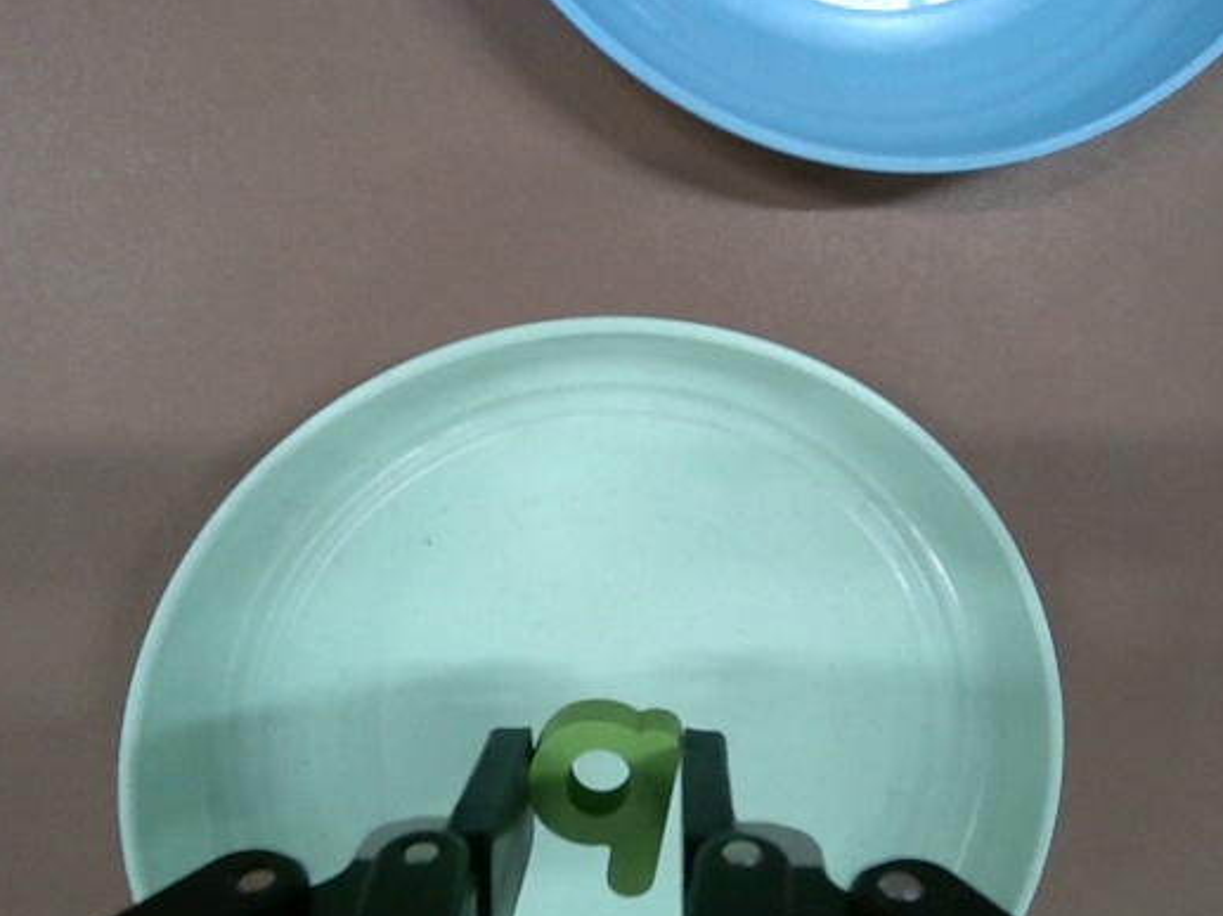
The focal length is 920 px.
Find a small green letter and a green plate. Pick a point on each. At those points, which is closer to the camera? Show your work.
Small green letter: at (620, 820), depth ≈ 14.7 cm
Green plate: at (668, 514), depth ≈ 20.0 cm
Comparison: 14.7 < 20.0
Closer: small green letter
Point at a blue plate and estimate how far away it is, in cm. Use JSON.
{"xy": [862, 27], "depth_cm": 19.3}
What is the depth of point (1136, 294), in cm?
21.3
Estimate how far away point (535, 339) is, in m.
0.173
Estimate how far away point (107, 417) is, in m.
0.190
